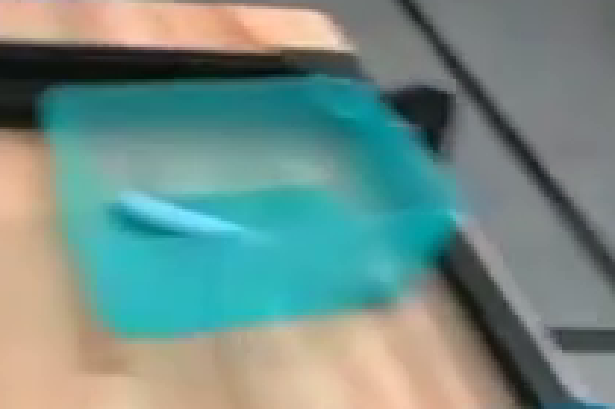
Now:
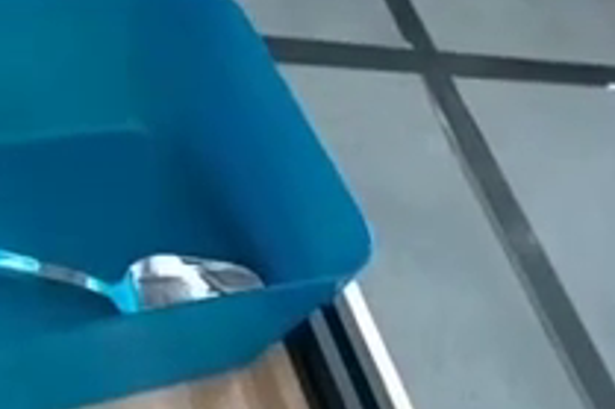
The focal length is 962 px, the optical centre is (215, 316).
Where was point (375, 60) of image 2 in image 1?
[606, 342]
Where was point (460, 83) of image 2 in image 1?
out of view
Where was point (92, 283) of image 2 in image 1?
out of view
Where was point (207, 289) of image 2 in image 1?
out of view
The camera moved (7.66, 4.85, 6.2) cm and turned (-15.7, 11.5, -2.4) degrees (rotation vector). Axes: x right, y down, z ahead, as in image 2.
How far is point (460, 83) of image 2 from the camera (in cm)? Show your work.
Match in image 1: out of view, so can't triangulate
Depth by eye ≈ 192.7 cm
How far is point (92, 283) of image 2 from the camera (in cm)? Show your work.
Match in image 1: out of view, so can't triangulate
Depth by eye ≈ 31.8 cm
